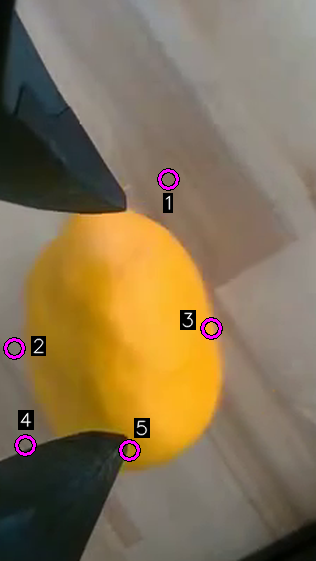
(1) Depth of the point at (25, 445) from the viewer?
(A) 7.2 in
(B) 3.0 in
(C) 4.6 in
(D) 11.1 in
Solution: A
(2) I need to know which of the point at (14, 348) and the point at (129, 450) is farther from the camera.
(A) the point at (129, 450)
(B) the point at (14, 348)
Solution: B
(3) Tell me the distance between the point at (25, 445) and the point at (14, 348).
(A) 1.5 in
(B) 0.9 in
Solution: A
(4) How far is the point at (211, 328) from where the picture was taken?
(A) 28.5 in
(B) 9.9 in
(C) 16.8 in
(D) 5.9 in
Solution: D
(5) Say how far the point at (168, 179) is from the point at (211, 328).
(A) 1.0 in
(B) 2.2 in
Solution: B
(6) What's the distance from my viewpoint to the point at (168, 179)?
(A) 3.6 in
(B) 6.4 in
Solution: B
